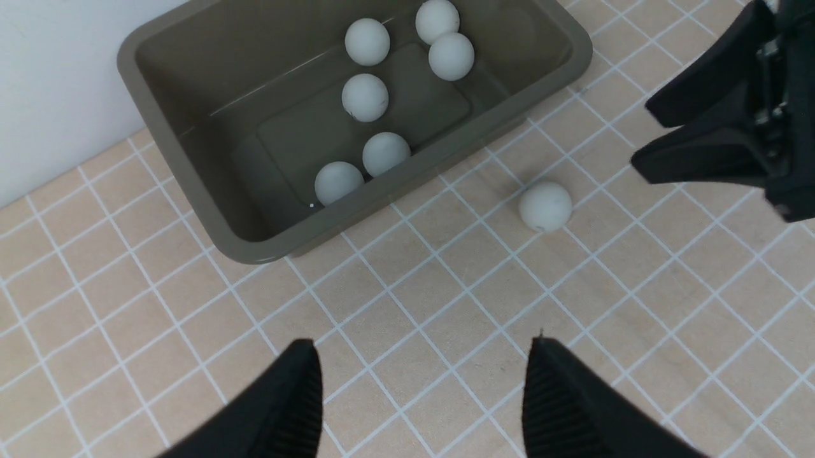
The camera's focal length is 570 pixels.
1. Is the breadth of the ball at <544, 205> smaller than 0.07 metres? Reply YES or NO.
YES
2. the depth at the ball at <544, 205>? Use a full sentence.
The ball at <544, 205> sits 44.7 centimetres from the camera.
